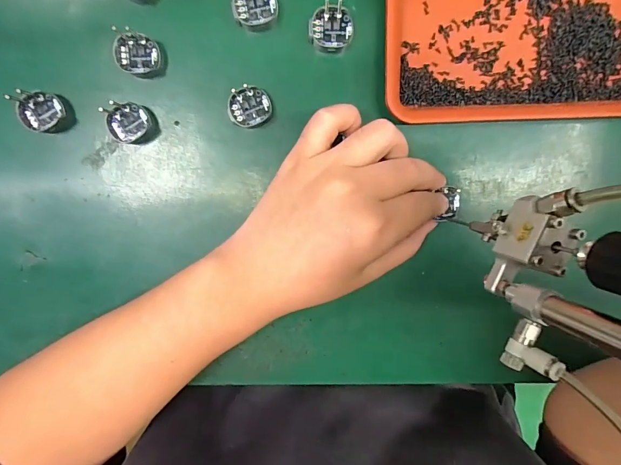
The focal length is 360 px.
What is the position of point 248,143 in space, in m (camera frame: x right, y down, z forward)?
(-0.043, -0.063, 0.255)

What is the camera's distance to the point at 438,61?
24.2cm

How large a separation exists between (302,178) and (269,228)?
34 mm

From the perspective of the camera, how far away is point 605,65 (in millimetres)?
240

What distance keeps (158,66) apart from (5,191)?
14.9 centimetres

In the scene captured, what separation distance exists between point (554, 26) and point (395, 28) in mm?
106

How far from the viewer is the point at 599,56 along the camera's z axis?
9.35 inches

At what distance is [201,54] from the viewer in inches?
9.65

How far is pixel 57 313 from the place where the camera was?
0.278 m

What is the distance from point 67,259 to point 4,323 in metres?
0.076

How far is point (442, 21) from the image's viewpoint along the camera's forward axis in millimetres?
237

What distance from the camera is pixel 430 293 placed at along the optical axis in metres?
0.270

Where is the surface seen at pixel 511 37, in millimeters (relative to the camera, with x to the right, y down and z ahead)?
(132, -128, 238)

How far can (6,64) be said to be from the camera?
249 mm

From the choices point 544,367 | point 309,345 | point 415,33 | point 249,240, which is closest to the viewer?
point 544,367

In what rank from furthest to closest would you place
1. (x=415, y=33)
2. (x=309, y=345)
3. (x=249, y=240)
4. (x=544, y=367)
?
1. (x=309, y=345)
2. (x=415, y=33)
3. (x=249, y=240)
4. (x=544, y=367)

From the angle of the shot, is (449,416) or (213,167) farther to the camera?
(449,416)

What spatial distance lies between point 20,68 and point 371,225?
10.31 inches

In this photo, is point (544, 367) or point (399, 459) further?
point (399, 459)

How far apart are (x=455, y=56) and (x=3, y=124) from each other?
0.317 meters

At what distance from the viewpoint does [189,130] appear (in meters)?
0.255

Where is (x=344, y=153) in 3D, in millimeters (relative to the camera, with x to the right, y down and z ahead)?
(19, -43, 199)

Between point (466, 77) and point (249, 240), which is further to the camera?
point (466, 77)
